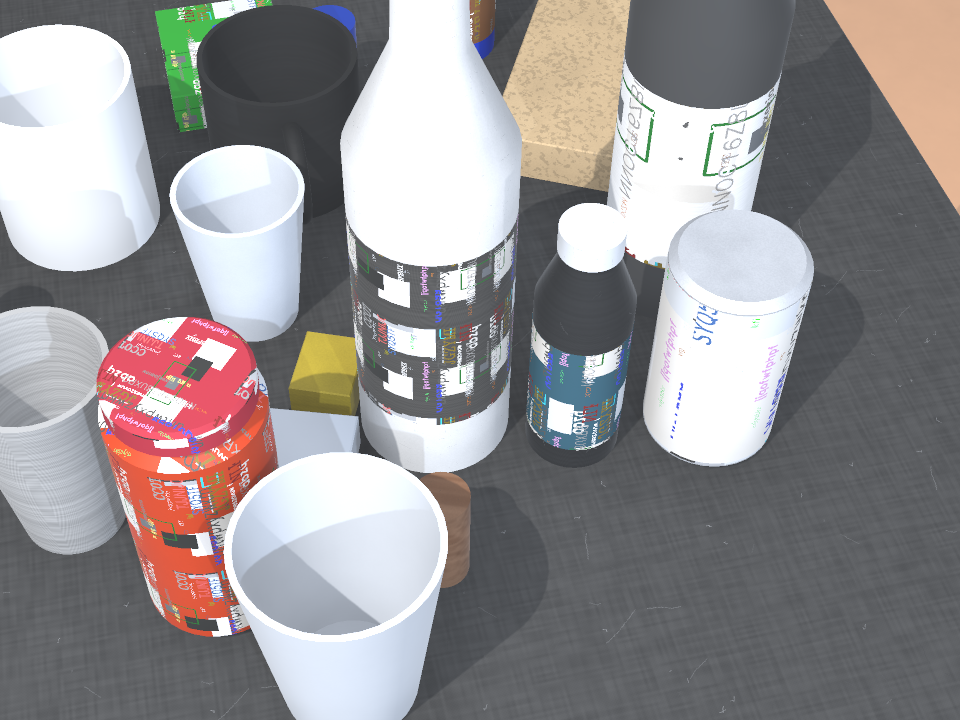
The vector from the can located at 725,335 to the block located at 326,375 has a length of 20.6 centimeters.
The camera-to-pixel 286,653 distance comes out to 56.4 centimeters.
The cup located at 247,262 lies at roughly 72.7 centimeters from the camera.
